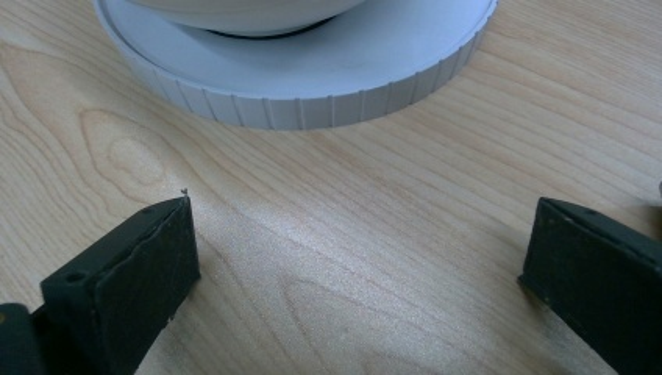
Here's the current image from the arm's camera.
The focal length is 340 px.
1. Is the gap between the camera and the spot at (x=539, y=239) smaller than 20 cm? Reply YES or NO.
YES.
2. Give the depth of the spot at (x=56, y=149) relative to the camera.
Around 11.4 cm.
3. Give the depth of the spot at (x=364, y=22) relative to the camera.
Around 12.3 cm.
